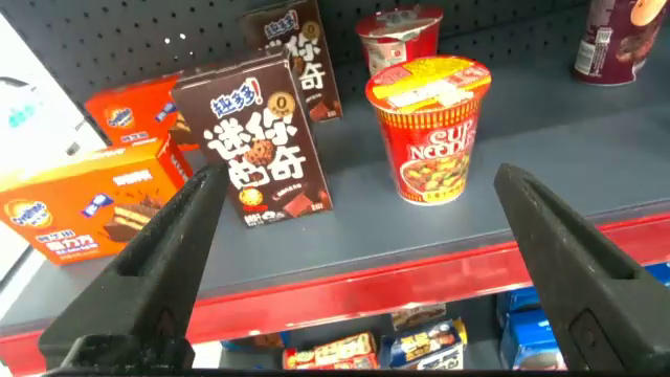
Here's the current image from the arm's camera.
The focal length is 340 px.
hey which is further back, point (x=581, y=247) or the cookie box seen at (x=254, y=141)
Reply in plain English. The more distant is the cookie box seen at (x=254, y=141).
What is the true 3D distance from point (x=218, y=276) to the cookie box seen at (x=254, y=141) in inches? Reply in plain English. About 4.9 in, straight-line.
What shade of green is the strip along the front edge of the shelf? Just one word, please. Red
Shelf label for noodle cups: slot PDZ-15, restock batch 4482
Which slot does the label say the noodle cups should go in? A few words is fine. Slot PDZ-15
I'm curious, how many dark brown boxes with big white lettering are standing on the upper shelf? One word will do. Two
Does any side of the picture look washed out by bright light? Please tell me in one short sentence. Yes, the left side is very bright and washed out.
